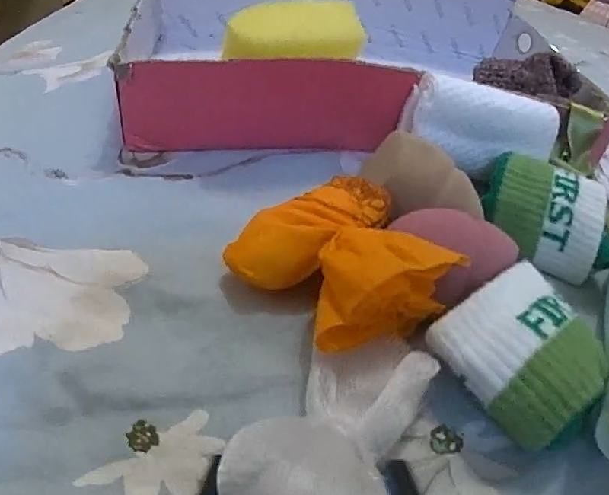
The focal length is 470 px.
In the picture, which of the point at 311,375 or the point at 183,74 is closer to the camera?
the point at 311,375

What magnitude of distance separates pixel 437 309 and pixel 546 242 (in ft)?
0.260

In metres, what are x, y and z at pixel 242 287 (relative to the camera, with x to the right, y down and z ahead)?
(-0.021, 0.013, 0.156)

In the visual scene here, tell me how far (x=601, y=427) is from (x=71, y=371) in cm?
16.1

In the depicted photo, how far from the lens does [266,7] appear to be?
0.181 metres

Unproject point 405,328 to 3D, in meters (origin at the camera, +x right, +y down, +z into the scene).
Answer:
(0.028, 0.022, 0.127)

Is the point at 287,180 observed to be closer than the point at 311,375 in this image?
No

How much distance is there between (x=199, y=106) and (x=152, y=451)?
0.144 m

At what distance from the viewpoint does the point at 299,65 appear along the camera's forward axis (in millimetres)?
188

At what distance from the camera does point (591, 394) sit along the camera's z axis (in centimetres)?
10.5

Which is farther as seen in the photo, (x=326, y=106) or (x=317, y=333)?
(x=326, y=106)

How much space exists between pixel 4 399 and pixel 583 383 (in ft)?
0.550

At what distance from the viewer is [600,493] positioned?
114 millimetres

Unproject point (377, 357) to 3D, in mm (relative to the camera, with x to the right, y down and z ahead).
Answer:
(20, 29, 122)

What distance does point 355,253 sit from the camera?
0.419 ft

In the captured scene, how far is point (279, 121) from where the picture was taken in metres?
0.209

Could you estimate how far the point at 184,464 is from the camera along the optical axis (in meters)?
0.113

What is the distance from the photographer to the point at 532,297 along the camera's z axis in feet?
0.428

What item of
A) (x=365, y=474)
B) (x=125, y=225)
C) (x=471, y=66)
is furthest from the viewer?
(x=471, y=66)

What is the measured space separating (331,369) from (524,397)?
0.176ft

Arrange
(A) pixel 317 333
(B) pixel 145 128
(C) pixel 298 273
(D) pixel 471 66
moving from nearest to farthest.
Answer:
(A) pixel 317 333, (C) pixel 298 273, (B) pixel 145 128, (D) pixel 471 66

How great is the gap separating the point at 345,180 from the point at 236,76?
0.070 meters

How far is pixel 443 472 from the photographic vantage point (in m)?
0.118
